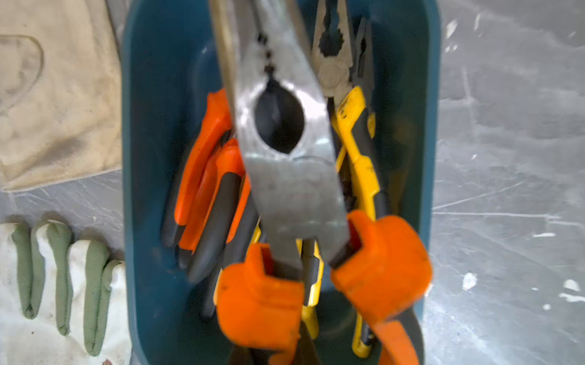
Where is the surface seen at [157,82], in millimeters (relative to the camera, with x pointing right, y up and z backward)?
(-86, 59, -158)

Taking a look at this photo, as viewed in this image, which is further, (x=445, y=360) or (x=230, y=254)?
(x=445, y=360)

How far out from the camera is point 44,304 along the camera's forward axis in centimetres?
21.0

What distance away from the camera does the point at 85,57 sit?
0.644ft

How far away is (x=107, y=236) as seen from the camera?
0.694 ft

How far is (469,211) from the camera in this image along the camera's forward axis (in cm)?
20.2

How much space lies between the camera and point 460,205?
0.662 ft

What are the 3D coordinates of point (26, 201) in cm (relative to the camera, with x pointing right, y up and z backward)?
(-24.1, -1.6, -21.2)

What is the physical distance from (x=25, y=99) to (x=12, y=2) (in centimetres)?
7.1

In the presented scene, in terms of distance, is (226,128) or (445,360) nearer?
(226,128)

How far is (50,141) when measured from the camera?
20.2 centimetres

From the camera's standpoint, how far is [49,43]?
195 millimetres

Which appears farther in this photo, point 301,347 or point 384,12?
point 384,12

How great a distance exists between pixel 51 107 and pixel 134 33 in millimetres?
133

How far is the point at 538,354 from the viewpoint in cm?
20.7

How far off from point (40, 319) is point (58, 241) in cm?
7.6

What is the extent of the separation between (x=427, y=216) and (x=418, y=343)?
0.07 m
